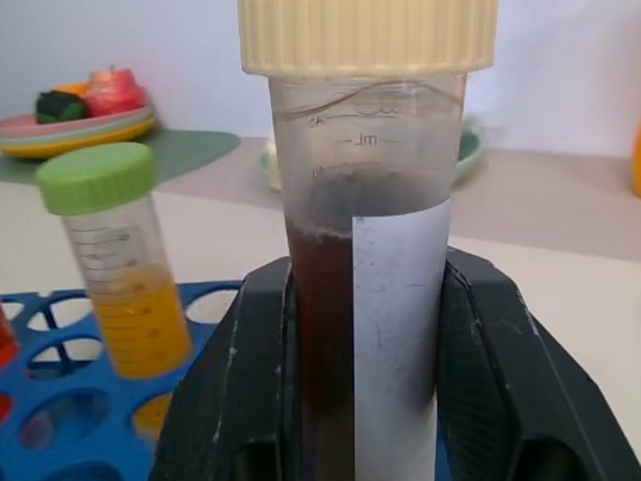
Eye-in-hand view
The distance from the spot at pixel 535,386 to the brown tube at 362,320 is 2.3 cm.
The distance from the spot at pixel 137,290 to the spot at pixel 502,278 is 12.4 cm.
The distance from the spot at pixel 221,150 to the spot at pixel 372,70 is 58.4 cm.
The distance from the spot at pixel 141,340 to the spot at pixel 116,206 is 4.8 cm.
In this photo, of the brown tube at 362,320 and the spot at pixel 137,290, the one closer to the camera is the brown tube at 362,320.
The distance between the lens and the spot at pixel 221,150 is 62.9 cm.
